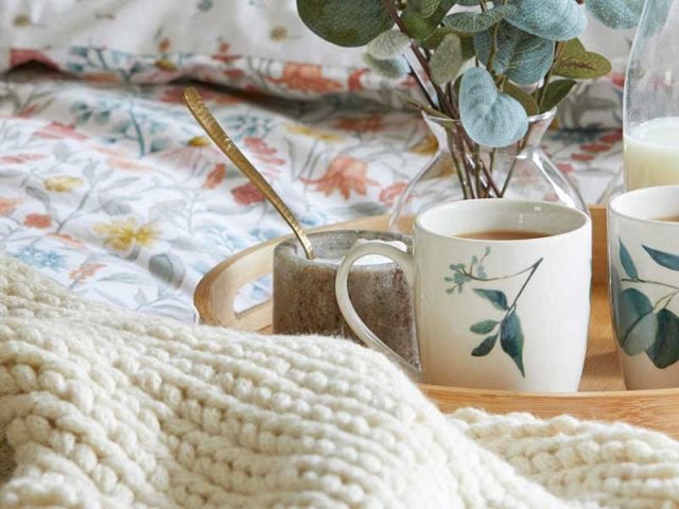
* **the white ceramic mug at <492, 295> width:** 86 mm
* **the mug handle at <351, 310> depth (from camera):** 877 mm
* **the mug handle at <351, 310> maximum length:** 67 mm
